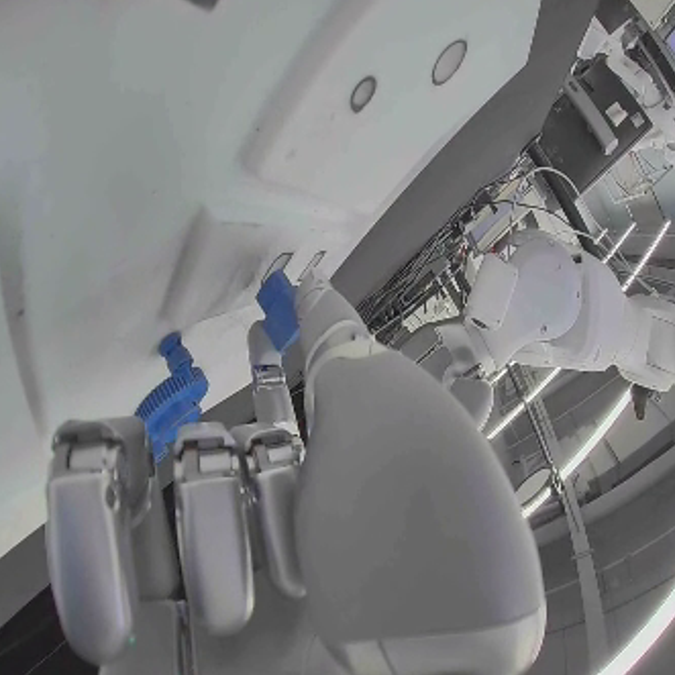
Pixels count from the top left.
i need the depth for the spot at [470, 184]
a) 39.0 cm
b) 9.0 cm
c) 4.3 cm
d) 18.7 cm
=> a
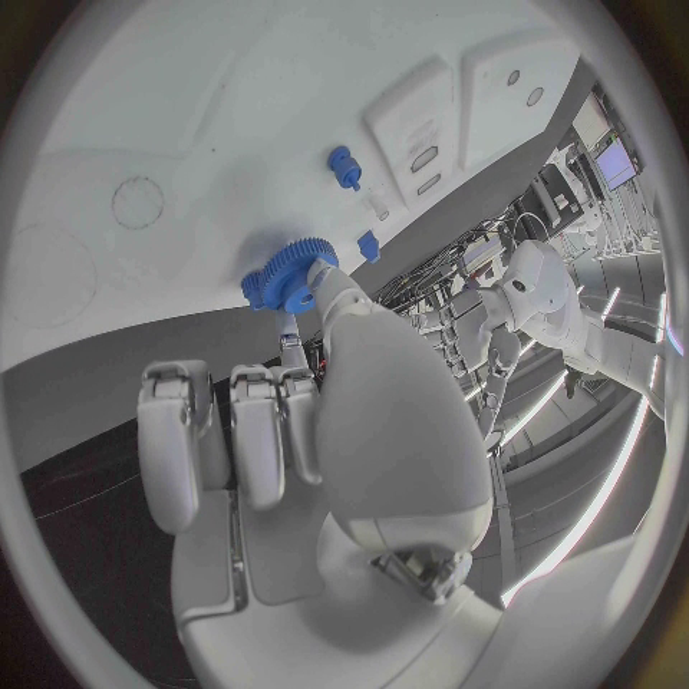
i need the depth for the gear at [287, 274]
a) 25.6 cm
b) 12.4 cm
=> b
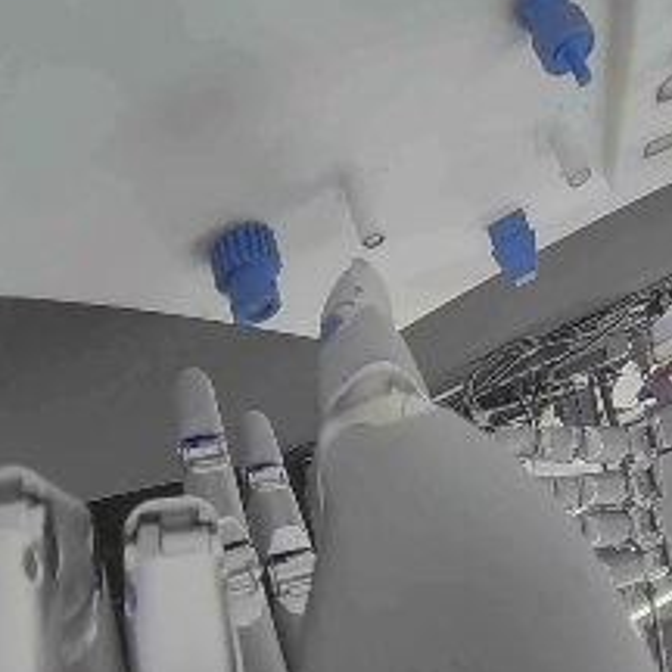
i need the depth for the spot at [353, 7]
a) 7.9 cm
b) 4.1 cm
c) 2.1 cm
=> a
